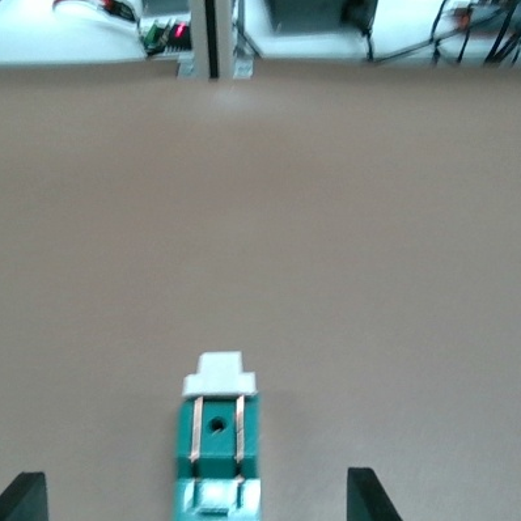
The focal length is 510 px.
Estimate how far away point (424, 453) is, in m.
0.290
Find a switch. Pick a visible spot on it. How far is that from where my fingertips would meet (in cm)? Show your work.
Where the fingertips would meet: at (200, 480), depth ≈ 16.4 cm
Switch: at (216, 491), depth ≈ 25.0 cm
Forward = object depth - fingertip depth = 25.0 - 16.4 = 8.6 cm
Right of the fingertips ≈ 0.3 cm
Down from the fingertips ≈ 3.8 cm
Total distance = √(forward² + right² + down²) = √(8.6² + 0.3² + 3.8²) = 9.4 cm
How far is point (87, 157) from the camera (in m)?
0.456
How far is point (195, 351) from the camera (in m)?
0.335
